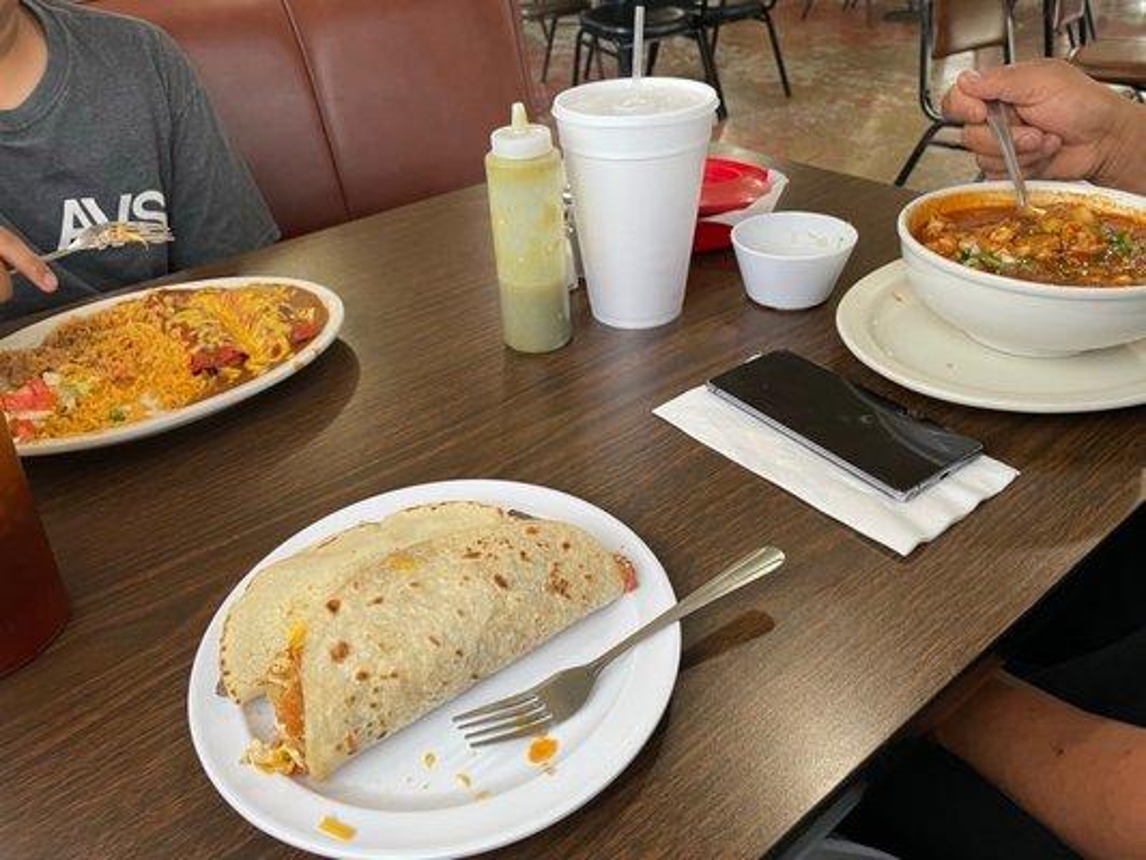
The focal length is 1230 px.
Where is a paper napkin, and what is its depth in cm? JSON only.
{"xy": [835, 478], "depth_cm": 64.5}
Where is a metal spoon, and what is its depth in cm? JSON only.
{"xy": [1009, 151], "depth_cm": 83.1}
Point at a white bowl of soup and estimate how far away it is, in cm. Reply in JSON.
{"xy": [1030, 265], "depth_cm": 72.3}
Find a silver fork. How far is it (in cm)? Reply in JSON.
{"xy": [583, 676], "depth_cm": 53.4}
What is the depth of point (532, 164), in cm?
71.3
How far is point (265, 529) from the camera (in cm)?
64.6
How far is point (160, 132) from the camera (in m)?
1.08
